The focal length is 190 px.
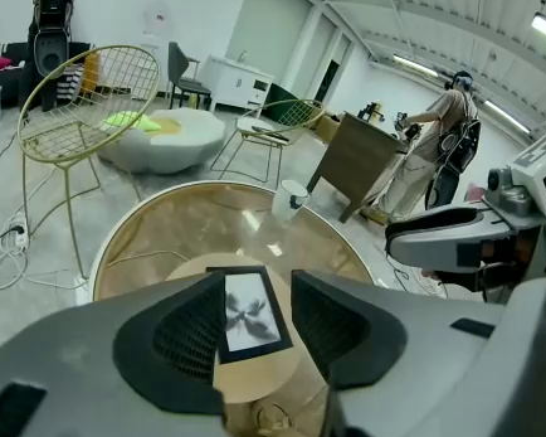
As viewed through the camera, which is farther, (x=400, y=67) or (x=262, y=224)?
(x=400, y=67)

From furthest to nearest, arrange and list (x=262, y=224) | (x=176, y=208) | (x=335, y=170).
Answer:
(x=335, y=170), (x=262, y=224), (x=176, y=208)

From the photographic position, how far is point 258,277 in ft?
1.12

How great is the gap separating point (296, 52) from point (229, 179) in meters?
3.42

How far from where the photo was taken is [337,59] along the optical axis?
3.64 metres

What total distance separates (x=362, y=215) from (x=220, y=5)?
3.21m

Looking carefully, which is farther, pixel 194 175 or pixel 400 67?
pixel 400 67

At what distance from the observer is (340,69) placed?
3.84 m

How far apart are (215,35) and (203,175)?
2.37 meters

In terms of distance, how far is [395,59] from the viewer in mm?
3573

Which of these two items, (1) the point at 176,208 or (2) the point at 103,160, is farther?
(2) the point at 103,160

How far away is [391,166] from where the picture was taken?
4.348 feet

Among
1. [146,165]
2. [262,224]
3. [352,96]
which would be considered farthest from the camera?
[352,96]

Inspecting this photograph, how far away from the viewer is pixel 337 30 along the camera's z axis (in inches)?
114.69

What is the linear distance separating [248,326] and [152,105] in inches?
102.15

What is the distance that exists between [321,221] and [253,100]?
2.85 m

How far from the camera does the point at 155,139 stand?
2.593 feet

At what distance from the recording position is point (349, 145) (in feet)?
4.23

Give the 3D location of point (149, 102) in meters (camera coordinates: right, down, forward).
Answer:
(-0.335, -0.303, 0.389)

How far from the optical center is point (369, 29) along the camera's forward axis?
2.85m

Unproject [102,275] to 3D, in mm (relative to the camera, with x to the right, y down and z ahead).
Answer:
(-260, 101, 234)

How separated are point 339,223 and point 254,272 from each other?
50.27 inches

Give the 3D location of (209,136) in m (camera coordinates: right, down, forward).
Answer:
(-0.368, -0.470, 0.996)
